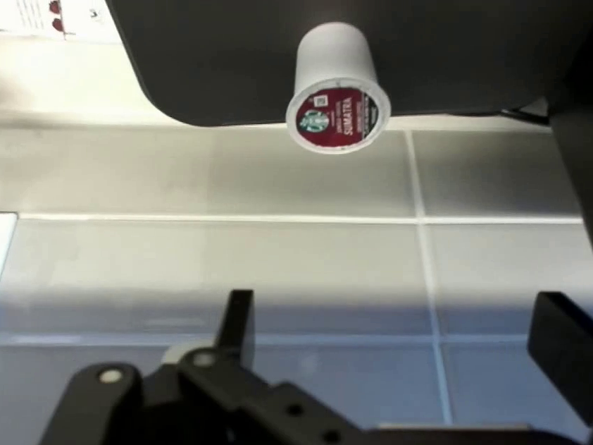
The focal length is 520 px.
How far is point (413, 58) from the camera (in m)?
0.271
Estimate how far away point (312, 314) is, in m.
0.387
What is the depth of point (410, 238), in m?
0.422
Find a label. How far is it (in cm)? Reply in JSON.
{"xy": [338, 111], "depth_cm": 24.3}
